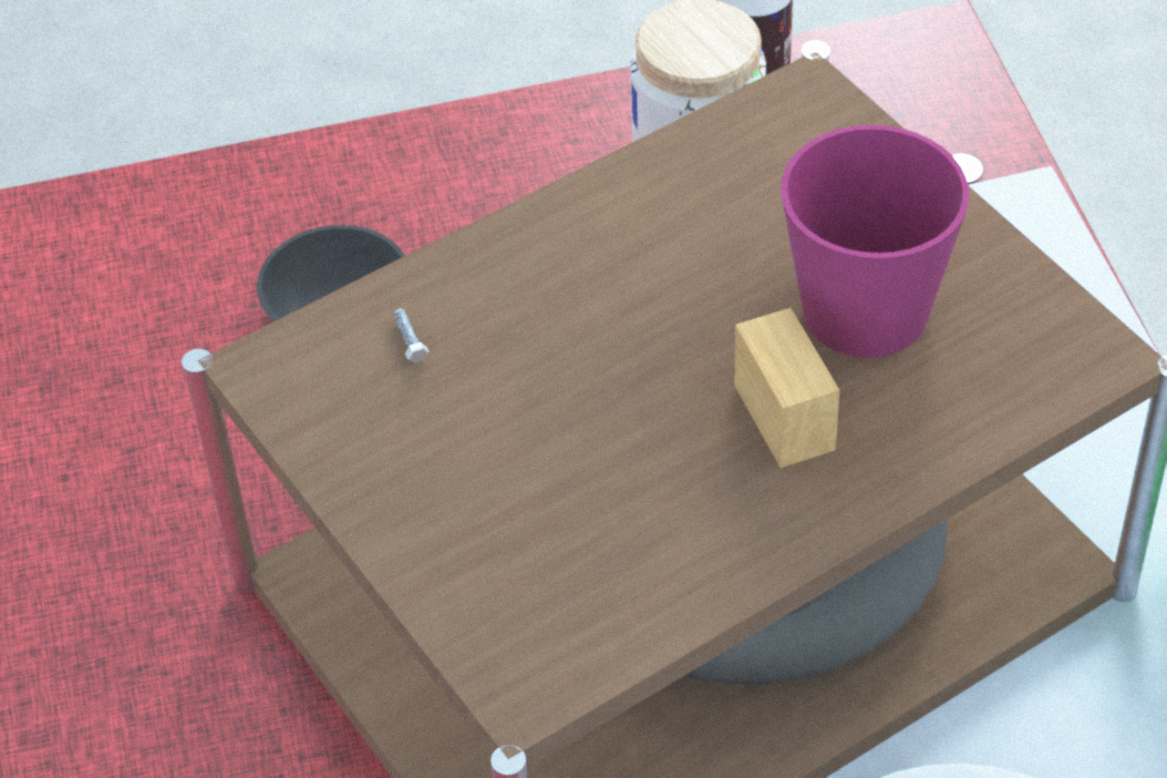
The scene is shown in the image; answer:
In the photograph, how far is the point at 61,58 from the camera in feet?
8.927

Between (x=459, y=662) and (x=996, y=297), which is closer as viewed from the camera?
(x=459, y=662)

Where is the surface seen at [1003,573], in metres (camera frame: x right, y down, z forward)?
(0.218, 0.096, 1.298)

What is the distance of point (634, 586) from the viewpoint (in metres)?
1.098

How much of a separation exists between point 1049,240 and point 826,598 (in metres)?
0.308

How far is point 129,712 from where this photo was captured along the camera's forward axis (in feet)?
4.198

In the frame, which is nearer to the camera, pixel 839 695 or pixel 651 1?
pixel 839 695

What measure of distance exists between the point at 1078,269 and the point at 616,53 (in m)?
1.299

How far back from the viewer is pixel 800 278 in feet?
3.809

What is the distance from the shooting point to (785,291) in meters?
1.209

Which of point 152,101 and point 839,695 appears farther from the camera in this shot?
point 152,101

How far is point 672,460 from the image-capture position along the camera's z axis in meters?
1.144

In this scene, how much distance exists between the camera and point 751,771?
1.226m

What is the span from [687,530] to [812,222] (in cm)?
16.8

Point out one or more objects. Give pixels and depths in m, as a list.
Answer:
- bolt [410, 338]: 1.188 m
- block [786, 387]: 1.114 m

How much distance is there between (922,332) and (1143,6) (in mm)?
1641

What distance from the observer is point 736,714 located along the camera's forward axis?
124.8 centimetres

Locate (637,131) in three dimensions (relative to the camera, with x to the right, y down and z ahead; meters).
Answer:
(0.031, -0.149, 1.449)
